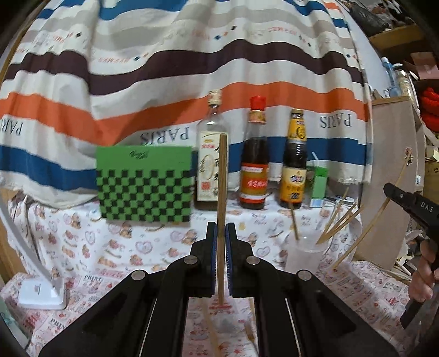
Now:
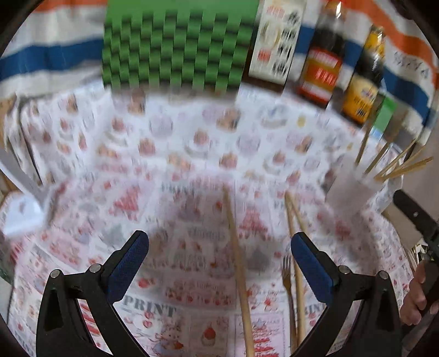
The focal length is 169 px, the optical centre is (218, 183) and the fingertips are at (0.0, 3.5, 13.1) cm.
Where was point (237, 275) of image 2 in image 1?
[211, 337]
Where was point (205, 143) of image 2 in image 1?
[176, 256]
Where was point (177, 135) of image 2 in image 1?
[156, 252]
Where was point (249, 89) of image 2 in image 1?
[199, 214]
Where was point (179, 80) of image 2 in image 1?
[151, 218]
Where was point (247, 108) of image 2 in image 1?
[200, 227]
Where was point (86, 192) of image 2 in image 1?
[92, 289]
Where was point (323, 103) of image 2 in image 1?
[260, 202]
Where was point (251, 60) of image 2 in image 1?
[197, 190]
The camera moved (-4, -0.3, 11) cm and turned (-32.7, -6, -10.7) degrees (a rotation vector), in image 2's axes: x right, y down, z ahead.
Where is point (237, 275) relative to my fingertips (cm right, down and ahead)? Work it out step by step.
Same point in image 1: (211, 337)
Lens distortion: too large to triangulate
Depth by eye ~ 16.4 cm
Right of the camera ~ 2.1 cm
Down from the camera ~ 10.1 cm
Offset = (right, down, depth) - fingertips = (2.1, 10.1, 16.4) - (0.0, 3.5, 13.1) = (2.1, 6.6, 3.3) cm
Would closing now pinch that exact spot? no
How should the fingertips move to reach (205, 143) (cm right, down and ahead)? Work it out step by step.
Same point in image 1: (176, 256)
Lens distortion: too large to triangulate
Depth by eye ~ 24.8 cm
Right of the camera = (x - centre x) * depth / focal length = (205 - 218) * 24.8 / 169 = -1.9 cm
Down from the camera = (y - centre y) * depth / focal length = (143 - 183) * 24.8 / 169 = -5.9 cm
Offset = (right, down, depth) - fingertips = (-1.9, -5.9, 24.8) - (0.0, 3.5, 13.1) = (-1.9, -9.4, 11.7) cm
Would closing now pinch that exact spot? no
